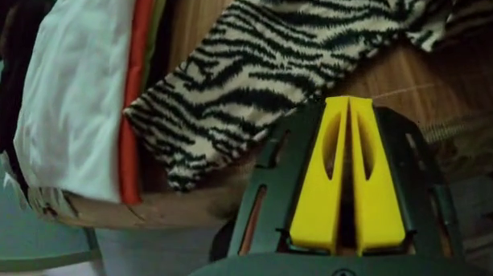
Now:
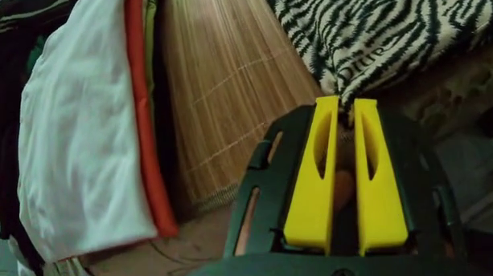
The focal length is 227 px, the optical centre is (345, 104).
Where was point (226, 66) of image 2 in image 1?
hidden
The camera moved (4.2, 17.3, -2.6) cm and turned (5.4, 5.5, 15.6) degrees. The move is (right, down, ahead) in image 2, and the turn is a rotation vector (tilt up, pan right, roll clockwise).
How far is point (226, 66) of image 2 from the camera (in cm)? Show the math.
Match in image 1: hidden, so can't triangulate
Depth by eye ≈ 32.8 cm
